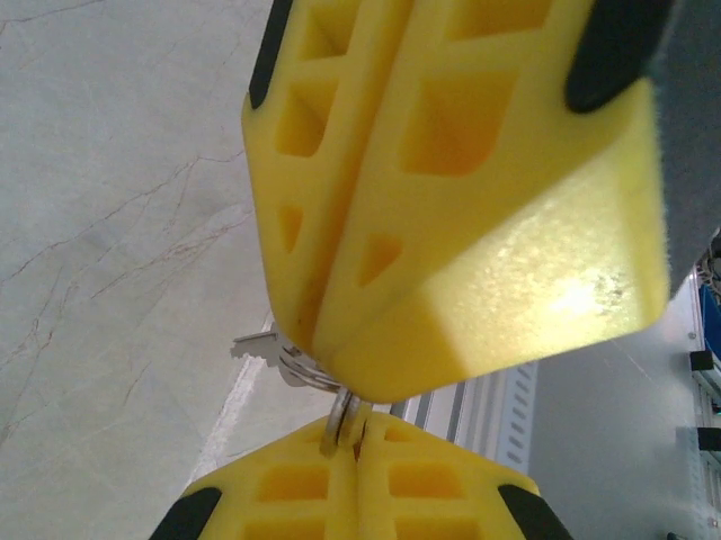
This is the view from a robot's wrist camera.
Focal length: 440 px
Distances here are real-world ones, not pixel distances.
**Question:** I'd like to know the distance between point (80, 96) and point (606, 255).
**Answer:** 8.5 inches

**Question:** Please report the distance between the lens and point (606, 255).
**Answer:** 1.5 inches

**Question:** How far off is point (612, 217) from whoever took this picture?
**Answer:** 1.3 inches

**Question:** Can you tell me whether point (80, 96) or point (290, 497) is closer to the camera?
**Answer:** point (290, 497)

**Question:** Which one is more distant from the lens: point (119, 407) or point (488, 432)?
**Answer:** point (488, 432)

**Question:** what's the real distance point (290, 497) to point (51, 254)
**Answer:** 5.8 inches

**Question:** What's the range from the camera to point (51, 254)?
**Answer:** 6.5 inches

